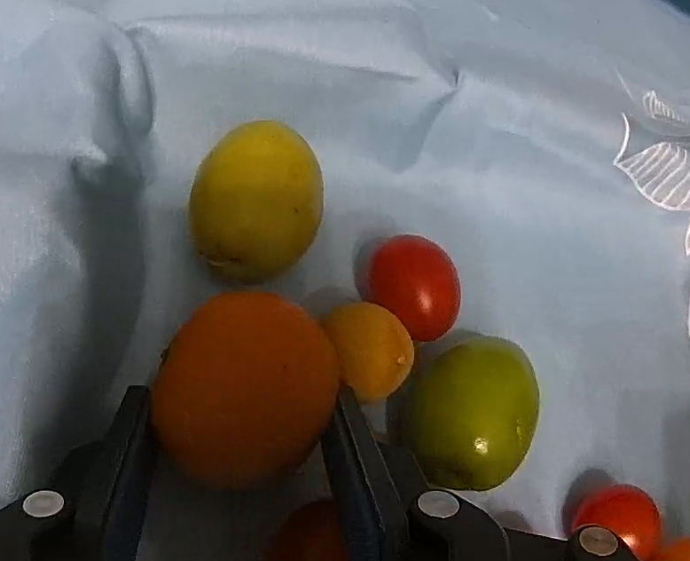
Which is at less depth: the point at column 608, row 114 or the point at column 179, row 122?
=> The point at column 179, row 122
nearer the camera? the point at column 331, row 522 or the point at column 432, row 60
=> The point at column 331, row 522
At what distance from the camera does the point at column 603, row 211 appear? Give it in cm. A rough figure will do.
=> 20 cm
Depth to the point at column 679, row 34, please. Give it in cm. A rough figure will do.
=> 38 cm
The point at column 679, row 34 from the point at column 608, row 114, distance? Give it in cm. A rough figure will do.
=> 29 cm
Would the point at column 491, row 446 be more than 30 cm from the camera in this shot? (Y/N)
=> N
